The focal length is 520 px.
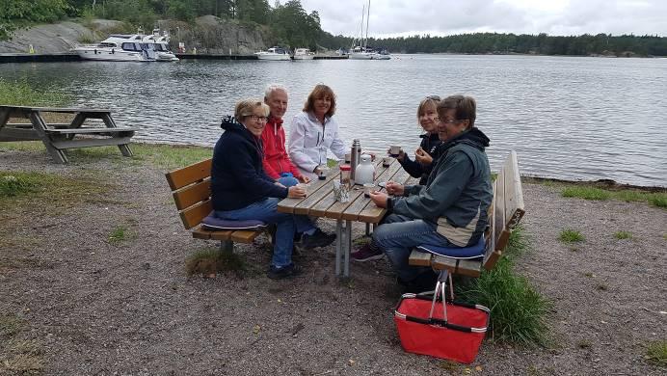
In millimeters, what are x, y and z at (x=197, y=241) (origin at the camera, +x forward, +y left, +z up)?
(5828, 1518, -595)

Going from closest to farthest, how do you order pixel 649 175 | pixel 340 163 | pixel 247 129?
pixel 247 129 → pixel 340 163 → pixel 649 175

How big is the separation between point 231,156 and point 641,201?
7281 millimetres

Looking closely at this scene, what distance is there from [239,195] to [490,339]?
241 cm

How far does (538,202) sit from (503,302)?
4882mm

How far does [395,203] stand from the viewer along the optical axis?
13.9 ft

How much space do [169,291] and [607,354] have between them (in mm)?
3536

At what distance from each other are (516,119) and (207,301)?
73.5 feet

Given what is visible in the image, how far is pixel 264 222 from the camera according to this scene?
183 inches

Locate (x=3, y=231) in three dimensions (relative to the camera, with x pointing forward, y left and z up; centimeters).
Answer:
(563, 355, -47)

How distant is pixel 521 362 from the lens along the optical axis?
369 cm

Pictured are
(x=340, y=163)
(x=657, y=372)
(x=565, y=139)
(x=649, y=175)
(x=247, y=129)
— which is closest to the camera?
(x=657, y=372)

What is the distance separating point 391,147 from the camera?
17.7 feet

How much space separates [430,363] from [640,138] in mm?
19350

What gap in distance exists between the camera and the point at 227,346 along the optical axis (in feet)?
12.4

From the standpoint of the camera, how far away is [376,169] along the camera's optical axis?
19.3 feet

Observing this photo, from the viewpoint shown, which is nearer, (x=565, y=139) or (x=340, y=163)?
(x=340, y=163)

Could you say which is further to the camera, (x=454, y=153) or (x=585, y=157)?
(x=585, y=157)

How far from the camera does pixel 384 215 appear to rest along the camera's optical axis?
4.61 m

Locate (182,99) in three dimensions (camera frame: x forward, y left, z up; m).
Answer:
(30.69, 8.84, 5.17)

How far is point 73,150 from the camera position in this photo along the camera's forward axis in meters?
10.6

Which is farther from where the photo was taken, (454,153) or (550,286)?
(550,286)

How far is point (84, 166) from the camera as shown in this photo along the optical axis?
9211 mm
